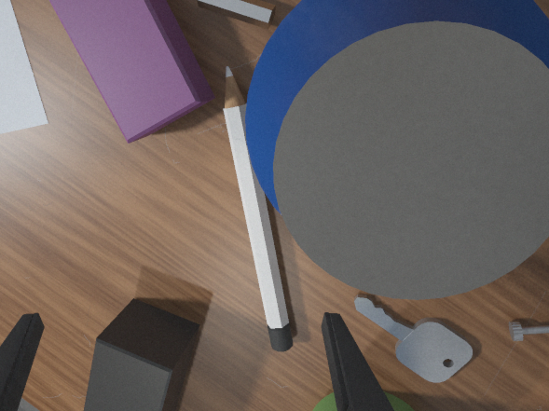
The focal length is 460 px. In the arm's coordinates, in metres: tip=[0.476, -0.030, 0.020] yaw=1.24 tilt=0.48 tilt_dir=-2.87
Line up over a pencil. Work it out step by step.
Pencil: pixel (256, 220)
Spot straight below the gripper: (242, 230)
Gap right in the image ≈ 0.008 m
Gap up in the image ≈ 0.009 m
Image right, in the arm's axes = (cos(yaw), sin(yaw)) = (cos(1.24), sin(1.24)) = (0.325, 0.946)
Image up, in the arm's axes = (-sin(yaw), cos(yaw)) = (-0.946, 0.325)
Move = gap right × image right + gap up × image up = 0.008 × (0.325, 0.946) + 0.009 × (-0.946, 0.325) = (-0.006, 0.010) m
New position = tip + move = (0.476, -0.030) + (-0.006, 0.010) = (0.470, -0.020) m
Length of the move = √((-0.006)² + 0.010²) = 0.012 m
Lined up before the move (within 0.02 m)? 0.012 < 0.02, so yes
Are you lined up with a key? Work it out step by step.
Key: pixel (421, 342)
Spot straight below the gripper: (242, 230)
Gap right in the image ≈ 0.075 m
Gap up in the image ≈ -0.038 m
Image right, in the arm's axes = (cos(yaw), sin(yaw)) = (cos(1.24), sin(1.24)) = (0.325, 0.946)
Image up, in the arm's axes = (-sin(yaw), cos(yaw)) = (-0.946, 0.325)
Move = gap right × image right + gap up × image up = 0.075 × (0.325, 0.946) + (-0.038) × (-0.946, 0.325) = (0.060, 0.059) m
New position = tip + move = (0.476, -0.030) + (0.060, 0.059) = (0.536, 0.029) m
Length of the move = √(0.060² + 0.059²) = 0.084 m
Lined up (within 0.02 m)? 0.084 ≥ 0.02, so no
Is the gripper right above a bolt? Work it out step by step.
Bolt: pixel (547, 329)
Spot straight below the gripper: (242, 230)
Gap right in the image ≈ 0.116 m
Gap up in the image ≈ -0.024 m
Image right, in the arm's axes = (cos(yaw), sin(yaw)) = (cos(1.24), sin(1.24)) = (0.325, 0.946)
Image up, in the arm's axes = (-sin(yaw), cos(yaw)) = (-0.946, 0.325)
Move = gap right × image right + gap up × image up = 0.116 × (0.325, 0.946) + (-0.024) × (-0.946, 0.325) = (0.060, 0.102) m
New position = tip + move = (0.476, -0.030) + (0.060, 0.102) = (0.536, 0.072) m
Length of the move = √(0.060² + 0.102²) = 0.118 m
Lined up (within 0.02 m)? 0.118 ≥ 0.02, so no
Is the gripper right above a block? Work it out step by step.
Block: pixel (136, 377)
Spot straight below the gripper: (242, 230)
Gap right in the image ≈ -0.035 m
Gap up in the image ≈ -0.055 m
Image right, in the arm's axes = (cos(yaw), sin(yaw)) = (cos(1.24), sin(1.24)) = (0.325, 0.946)
Image up, in the arm's axes = (-sin(yaw), cos(yaw)) = (-0.946, 0.325)
Move = gap right × image right + gap up × image up = -0.035 × (0.325, 0.946) + (-0.055) × (-0.946, 0.325) = (0.041, -0.051) m
New position = tip + move = (0.476, -0.030) + (0.041, -0.051) = (0.517, -0.081) m
Length of the move = √(0.041² + (-0.051)²) = 0.065 m
Lined up (within 0.02 m)? 0.065 ≥ 0.02, so no
